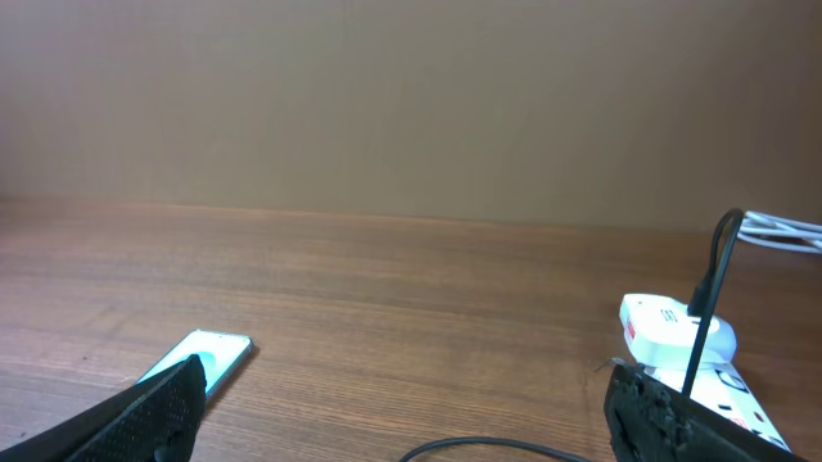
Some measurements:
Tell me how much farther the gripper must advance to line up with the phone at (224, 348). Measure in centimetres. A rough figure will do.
22
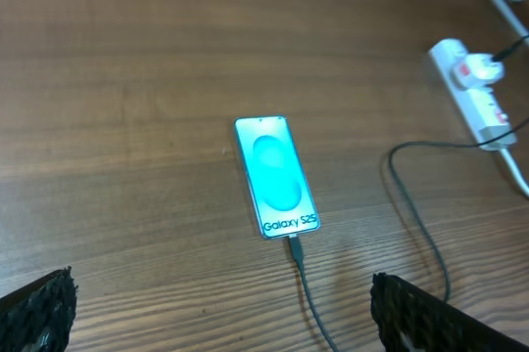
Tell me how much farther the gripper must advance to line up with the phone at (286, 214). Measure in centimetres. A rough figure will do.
22
